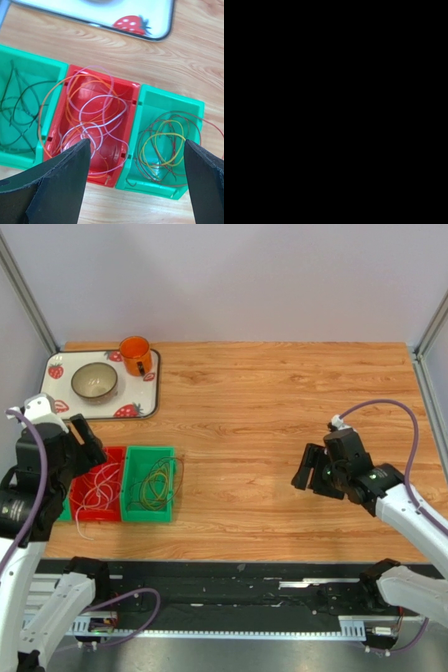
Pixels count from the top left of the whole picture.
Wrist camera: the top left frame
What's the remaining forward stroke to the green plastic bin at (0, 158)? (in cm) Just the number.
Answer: 7.9
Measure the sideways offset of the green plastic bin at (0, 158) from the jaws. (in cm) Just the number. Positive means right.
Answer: -21.4
